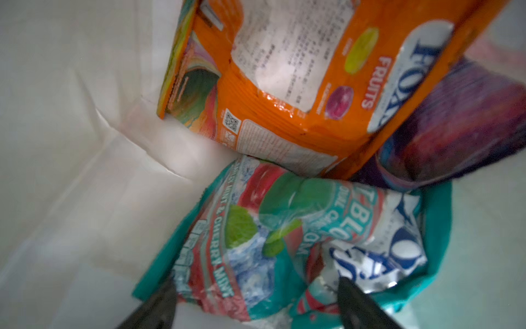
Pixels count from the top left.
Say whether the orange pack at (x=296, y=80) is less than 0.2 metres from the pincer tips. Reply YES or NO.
YES

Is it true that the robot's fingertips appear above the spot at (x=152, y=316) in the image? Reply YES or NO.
YES

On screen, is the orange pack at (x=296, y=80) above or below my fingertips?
above

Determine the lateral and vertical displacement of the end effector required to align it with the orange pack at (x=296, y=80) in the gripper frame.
0.020 metres right, 0.086 metres up

